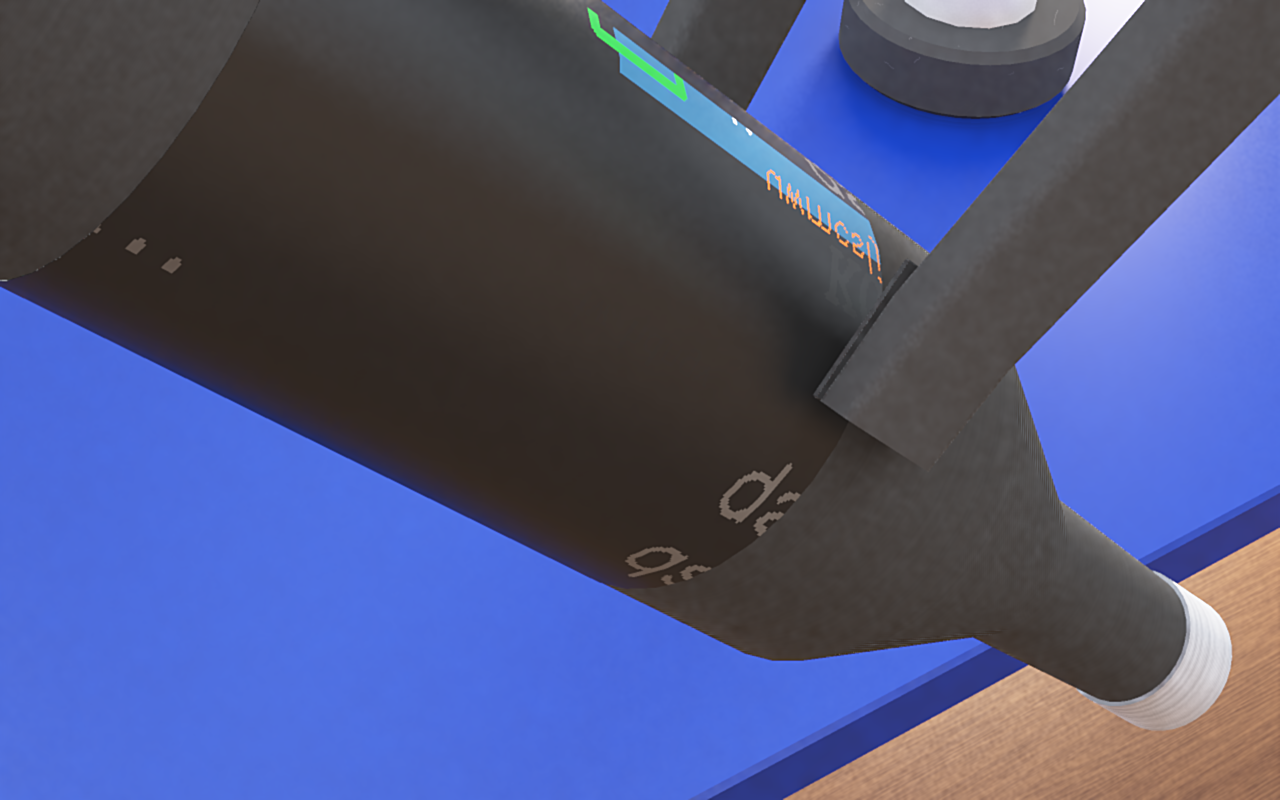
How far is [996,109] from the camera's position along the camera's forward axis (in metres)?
0.82

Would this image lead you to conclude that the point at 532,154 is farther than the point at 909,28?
No

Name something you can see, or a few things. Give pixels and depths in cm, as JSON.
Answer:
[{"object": "bottle", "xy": [553, 317], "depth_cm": 24.4}]

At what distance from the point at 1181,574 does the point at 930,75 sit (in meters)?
0.26

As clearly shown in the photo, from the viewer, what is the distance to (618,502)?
0.880 ft

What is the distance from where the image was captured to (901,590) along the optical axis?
29.7cm

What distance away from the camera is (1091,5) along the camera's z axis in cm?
90.5

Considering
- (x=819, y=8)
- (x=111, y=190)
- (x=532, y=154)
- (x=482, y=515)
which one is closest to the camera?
(x=111, y=190)

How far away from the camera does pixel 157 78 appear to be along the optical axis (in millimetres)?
206

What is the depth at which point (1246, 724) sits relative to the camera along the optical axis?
136.0 centimetres

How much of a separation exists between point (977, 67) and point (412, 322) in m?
0.61

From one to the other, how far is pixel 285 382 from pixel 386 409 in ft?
0.04

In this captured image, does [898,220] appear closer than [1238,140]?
Yes

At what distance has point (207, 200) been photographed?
216mm

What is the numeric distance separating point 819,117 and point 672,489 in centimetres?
58.1

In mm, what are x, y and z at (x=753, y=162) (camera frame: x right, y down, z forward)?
(16, -34, 269)

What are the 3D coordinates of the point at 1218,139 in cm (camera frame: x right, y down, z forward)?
(8.0, -3.6, 26.0)

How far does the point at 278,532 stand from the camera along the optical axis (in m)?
0.64
